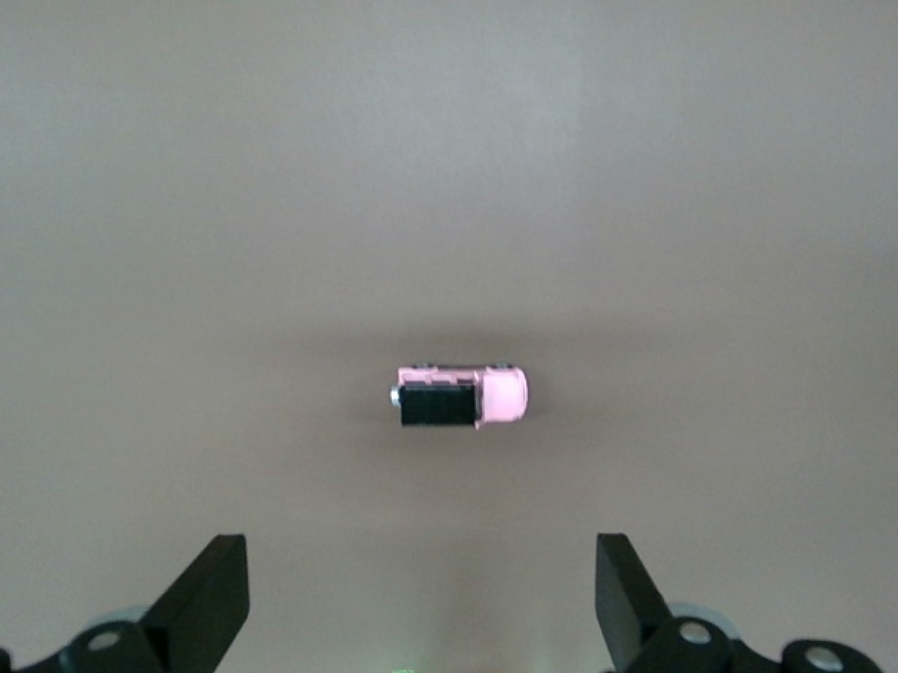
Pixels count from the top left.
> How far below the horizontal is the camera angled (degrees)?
76°.
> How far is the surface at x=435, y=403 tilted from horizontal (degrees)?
1°.
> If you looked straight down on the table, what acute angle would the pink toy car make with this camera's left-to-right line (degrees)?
0°.
